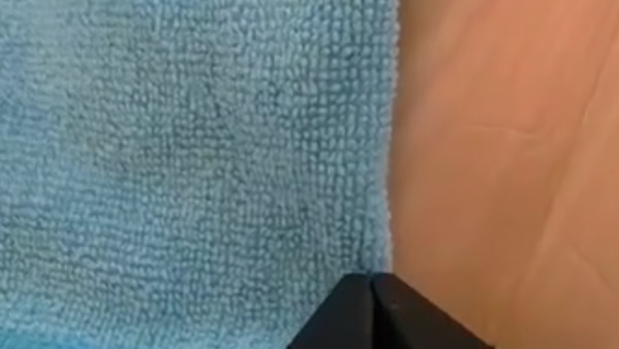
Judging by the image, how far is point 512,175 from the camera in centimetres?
11.1

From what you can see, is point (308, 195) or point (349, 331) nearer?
point (349, 331)

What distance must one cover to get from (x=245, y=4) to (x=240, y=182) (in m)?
0.04

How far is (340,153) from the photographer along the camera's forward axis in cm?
11.1

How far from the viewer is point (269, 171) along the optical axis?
116mm

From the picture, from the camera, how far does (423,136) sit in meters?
0.12

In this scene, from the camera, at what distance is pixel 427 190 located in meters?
0.12

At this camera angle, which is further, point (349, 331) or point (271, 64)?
point (271, 64)

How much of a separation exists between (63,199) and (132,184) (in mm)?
16

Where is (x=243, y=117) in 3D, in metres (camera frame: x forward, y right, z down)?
(0.117, -0.013, -0.011)

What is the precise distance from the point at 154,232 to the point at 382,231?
4.7cm

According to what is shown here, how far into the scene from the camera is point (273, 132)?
0.379 feet

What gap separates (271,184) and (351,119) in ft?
0.07

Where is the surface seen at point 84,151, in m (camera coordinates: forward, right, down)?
(0.127, -0.048, -0.005)

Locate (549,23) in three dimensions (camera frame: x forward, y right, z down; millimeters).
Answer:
(111, 44, -28)

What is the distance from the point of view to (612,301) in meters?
0.11

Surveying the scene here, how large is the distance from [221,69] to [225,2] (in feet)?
0.04

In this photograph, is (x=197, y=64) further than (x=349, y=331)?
Yes

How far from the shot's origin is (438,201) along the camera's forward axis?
0.11 m

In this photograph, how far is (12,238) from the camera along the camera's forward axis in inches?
5.05
